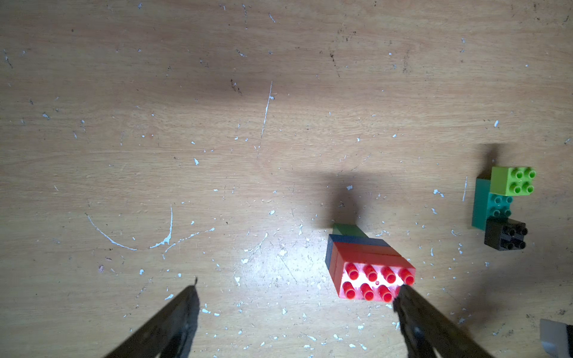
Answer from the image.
Should the hand be moved left or right to match up with the lime brick at pixel (512, 180)?
Options: right | left
right
Should the hand be moved left or right to match up with the teal brick at pixel (492, 205)?
Options: left | right
right
How much more must the gripper move forward for its fingers to be level with the teal brick at pixel (492, 205)?
Options: 151 millimetres | 68 millimetres | 101 millimetres
151 millimetres
